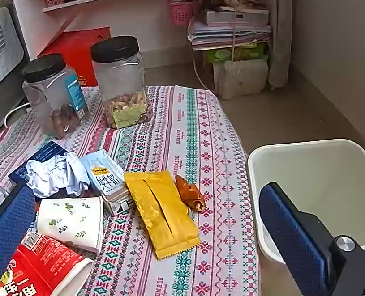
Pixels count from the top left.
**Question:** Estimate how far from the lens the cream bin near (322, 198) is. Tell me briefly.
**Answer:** Around 52 cm.

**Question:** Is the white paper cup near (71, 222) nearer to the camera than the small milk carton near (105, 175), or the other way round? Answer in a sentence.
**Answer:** The white paper cup is nearer.

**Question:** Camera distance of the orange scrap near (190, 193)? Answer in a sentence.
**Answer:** It's roughly 38 cm from the lens.

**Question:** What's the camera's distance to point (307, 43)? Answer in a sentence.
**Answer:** It's about 95 cm away.

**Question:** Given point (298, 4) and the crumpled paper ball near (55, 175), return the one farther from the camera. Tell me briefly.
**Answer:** Farther: point (298, 4)

